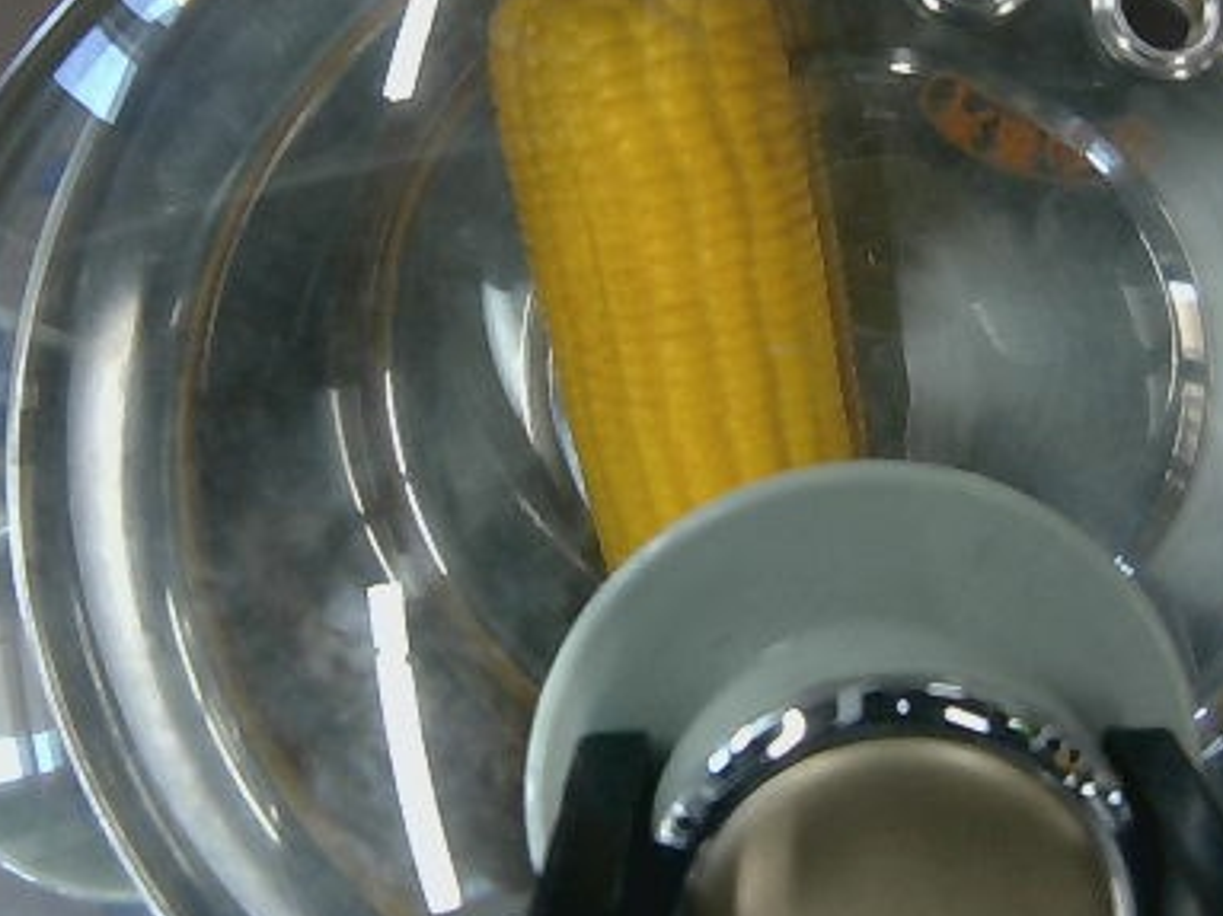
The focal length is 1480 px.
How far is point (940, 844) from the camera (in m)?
0.13
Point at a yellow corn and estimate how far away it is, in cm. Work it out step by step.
Position in the image: (653, 122)
Endpoints: (535, 271), (811, 205)
Apparent span = √((811 - 535)² + (271 - 205)²) = 284 px
Actual span ≈ 4.8 cm
Depth = focal length × actual span / apparent span = 1480 × 4.8 / 284 = 25.0 cm
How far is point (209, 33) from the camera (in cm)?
18.9
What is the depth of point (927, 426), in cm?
28.5
